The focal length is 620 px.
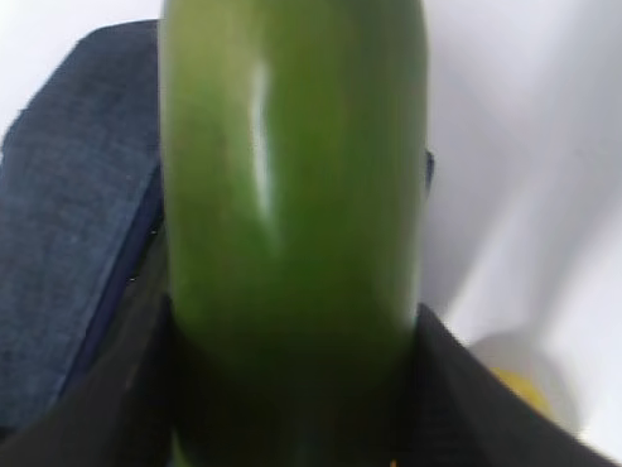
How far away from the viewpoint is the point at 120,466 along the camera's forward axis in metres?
0.074

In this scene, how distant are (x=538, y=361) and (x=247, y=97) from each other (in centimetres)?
27.9

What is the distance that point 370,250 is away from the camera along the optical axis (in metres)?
0.091

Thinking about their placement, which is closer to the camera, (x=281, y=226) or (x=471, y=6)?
(x=281, y=226)

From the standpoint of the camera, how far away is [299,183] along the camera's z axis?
8.5 cm

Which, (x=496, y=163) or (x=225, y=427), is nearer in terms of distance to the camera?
(x=225, y=427)

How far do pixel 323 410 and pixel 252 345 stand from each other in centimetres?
1.5

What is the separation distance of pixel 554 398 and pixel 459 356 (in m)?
0.247

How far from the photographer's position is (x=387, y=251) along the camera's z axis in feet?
0.307

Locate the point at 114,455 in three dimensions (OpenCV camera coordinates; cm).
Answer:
(-2.3, 2.5, 7.2)

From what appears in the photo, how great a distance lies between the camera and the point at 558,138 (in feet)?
1.041

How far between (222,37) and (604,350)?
28.2 centimetres

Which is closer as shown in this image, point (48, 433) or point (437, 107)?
point (48, 433)

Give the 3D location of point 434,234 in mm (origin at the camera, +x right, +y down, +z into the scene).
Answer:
(68, 0, 345)

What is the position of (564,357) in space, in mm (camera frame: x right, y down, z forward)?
(125, 61, 314)

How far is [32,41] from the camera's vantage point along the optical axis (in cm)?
49.9

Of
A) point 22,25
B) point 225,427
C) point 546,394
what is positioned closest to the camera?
point 225,427

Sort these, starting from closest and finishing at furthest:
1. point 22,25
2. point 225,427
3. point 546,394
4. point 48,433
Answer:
point 48,433, point 225,427, point 546,394, point 22,25

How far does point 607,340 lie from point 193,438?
0.842 ft

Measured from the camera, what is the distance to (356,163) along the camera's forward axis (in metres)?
0.086

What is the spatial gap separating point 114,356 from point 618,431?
281 millimetres

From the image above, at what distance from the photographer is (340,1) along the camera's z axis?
3.22 inches

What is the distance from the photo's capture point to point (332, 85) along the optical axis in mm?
82
